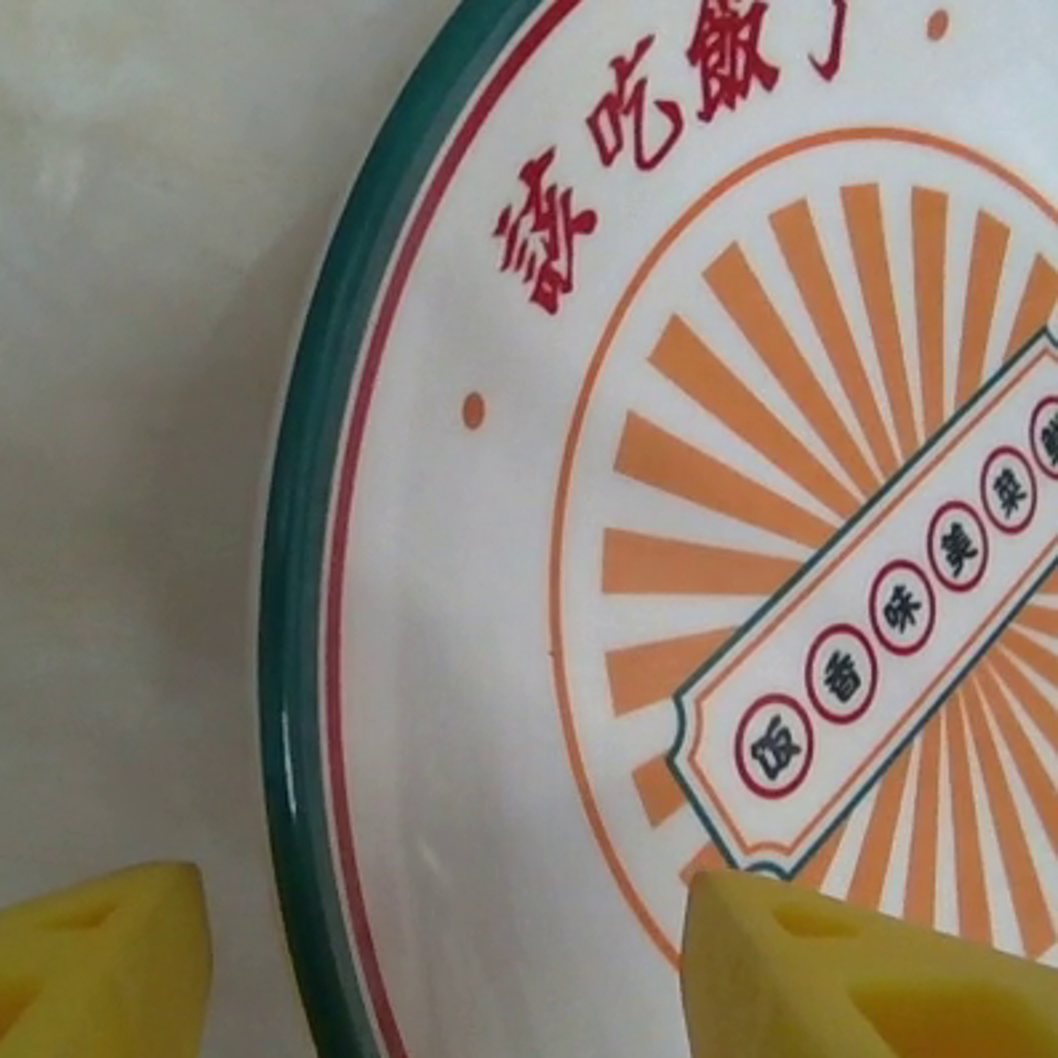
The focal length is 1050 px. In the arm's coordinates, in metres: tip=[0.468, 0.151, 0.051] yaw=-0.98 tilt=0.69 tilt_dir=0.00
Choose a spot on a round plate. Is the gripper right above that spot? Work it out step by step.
Round plate: pixel (974, 433)
Spot straight below the gripper: (335, 856)
Offset right in the picture ≈ 0.098 m
Offset up in the picture ≈ 0.057 m
Picture right, in the arm's axes = (cos(yaw), sin(yaw)) = (cos(-0.98), sin(-0.98)) = (0.557, -0.830)
Picture up, in the arm's axes = (-sin(yaw), cos(yaw)) = (0.830, 0.557)
Move = offset right * picture right + offset up * picture up = 0.098 * (0.557, -0.830) + 0.057 * (0.830, 0.557) = (0.102, -0.050) m
New position = tip + move = (0.468, 0.151) + (0.102, -0.050) = (0.570, 0.101) m
Distance to move = sqrt(0.102^2 + (-0.050)^2) = 0.114 m
Lined up (within 0.02 m)? 0.114 >= 0.02, so no
